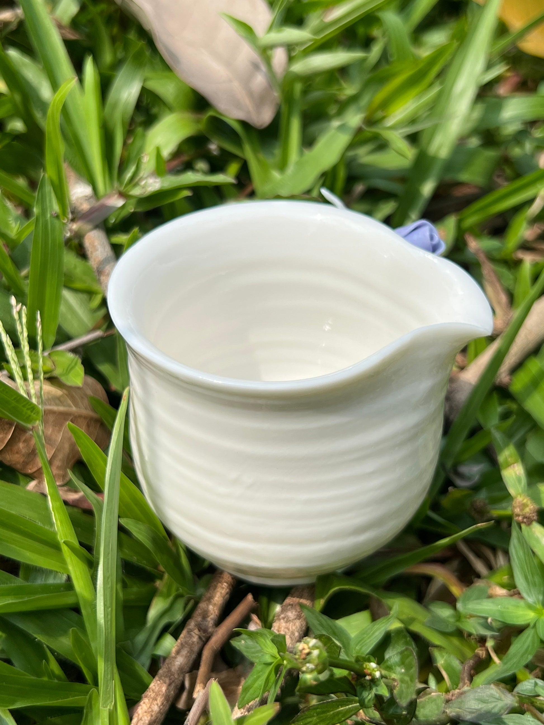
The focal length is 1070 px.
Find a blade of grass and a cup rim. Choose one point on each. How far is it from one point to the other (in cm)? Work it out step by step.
Blade of grass: at (108, 568), depth ≈ 28.0 cm
Cup rim: at (255, 385), depth ≈ 25.6 cm
Gap in the image plane ≈ 6.2 cm
Depth gap = 28.0 - 25.6 = 2.4 cm
Distance = √(gap in the image plane² + depth gap²) = √(6.2² + 2.4²) = 6.6 cm
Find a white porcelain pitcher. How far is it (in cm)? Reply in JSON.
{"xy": [288, 380], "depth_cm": 31.4}
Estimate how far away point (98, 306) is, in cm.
38.9
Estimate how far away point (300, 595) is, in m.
0.32
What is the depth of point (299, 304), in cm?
37.2
